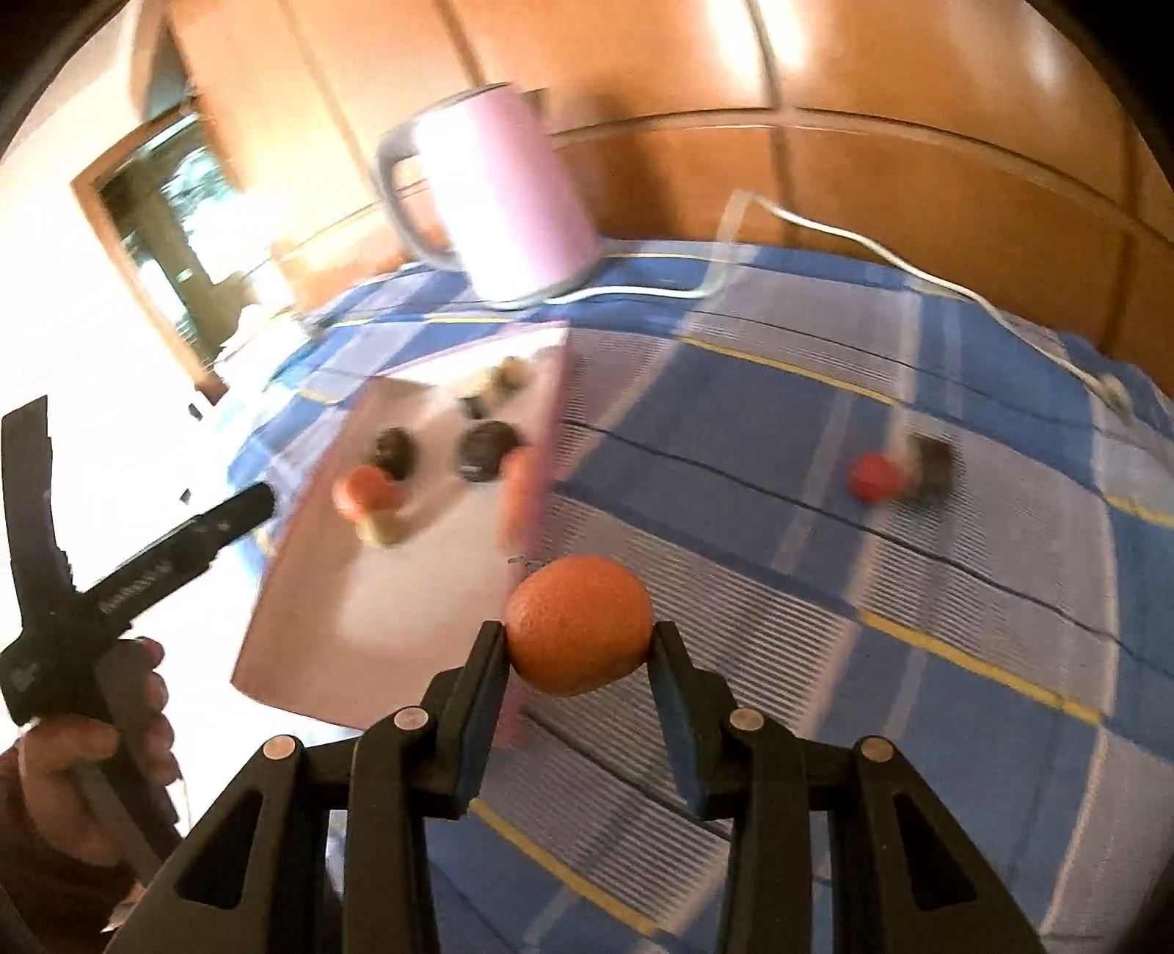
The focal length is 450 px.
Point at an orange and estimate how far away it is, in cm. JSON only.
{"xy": [577, 617], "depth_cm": 10.5}
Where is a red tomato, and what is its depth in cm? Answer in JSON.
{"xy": [365, 492], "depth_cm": 25.7}
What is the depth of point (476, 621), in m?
0.211
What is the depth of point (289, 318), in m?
0.594
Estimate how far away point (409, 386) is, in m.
0.374
